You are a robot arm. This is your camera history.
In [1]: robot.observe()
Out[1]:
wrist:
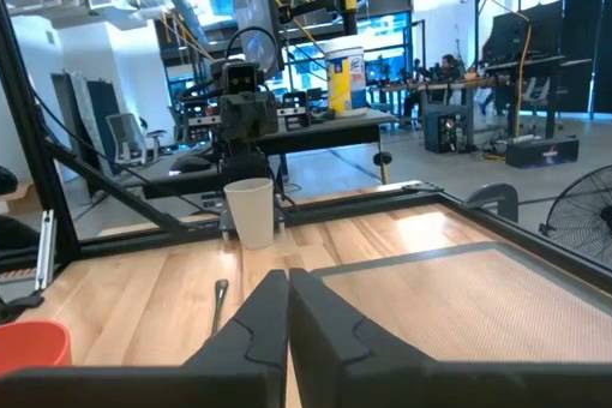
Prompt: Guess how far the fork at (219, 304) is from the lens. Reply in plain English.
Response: Maybe 51.2 centimetres.

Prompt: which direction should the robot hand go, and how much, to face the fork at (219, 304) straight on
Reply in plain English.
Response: 5.4 centimetres left and 23.0 centimetres down.

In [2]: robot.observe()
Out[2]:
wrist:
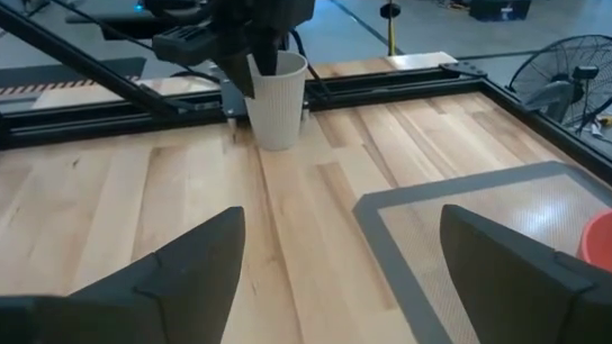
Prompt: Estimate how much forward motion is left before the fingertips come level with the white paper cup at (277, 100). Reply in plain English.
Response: 32.6 centimetres from the fingertips.

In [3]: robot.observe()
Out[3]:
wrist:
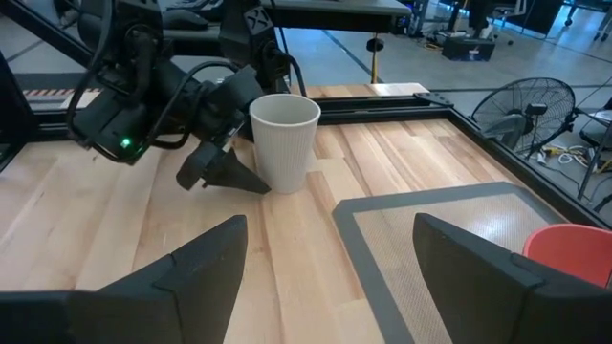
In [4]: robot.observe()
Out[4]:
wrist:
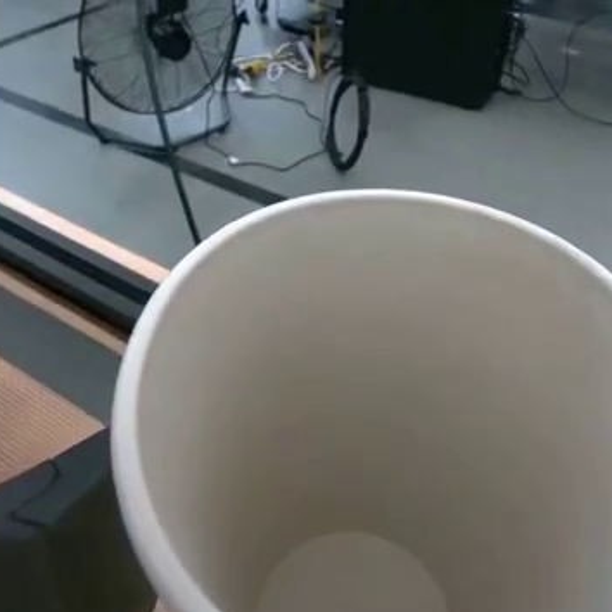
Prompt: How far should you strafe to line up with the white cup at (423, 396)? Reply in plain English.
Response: My estimate is 1.0 centimetres right.

